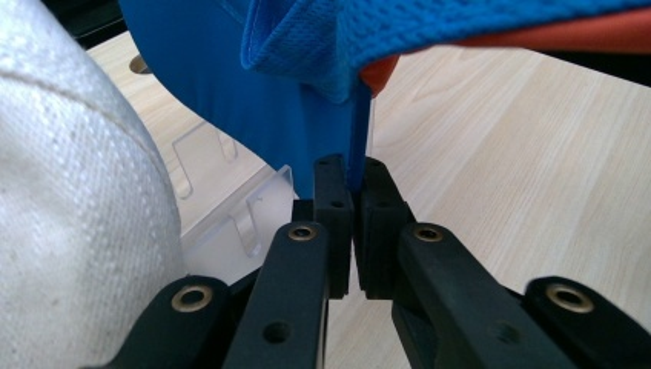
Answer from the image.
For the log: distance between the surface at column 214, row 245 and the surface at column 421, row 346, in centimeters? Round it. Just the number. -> 11
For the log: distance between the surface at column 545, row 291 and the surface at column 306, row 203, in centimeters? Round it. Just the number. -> 6
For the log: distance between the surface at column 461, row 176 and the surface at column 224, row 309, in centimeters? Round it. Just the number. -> 23
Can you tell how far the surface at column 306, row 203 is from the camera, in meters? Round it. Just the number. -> 0.10
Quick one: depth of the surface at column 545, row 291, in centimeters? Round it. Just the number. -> 6
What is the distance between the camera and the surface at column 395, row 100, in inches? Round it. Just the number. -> 12
